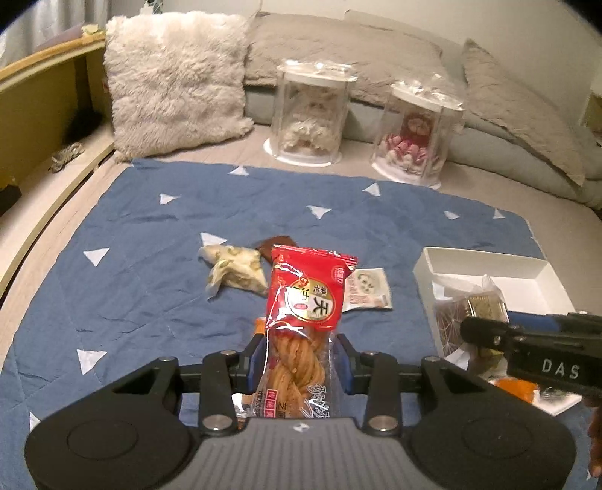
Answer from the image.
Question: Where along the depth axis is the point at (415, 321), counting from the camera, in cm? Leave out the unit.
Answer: 34.9

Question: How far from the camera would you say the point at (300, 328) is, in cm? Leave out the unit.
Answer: 15.0

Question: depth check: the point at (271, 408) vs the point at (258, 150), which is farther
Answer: point at (258, 150)

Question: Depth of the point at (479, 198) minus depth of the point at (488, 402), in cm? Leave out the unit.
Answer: 58.7

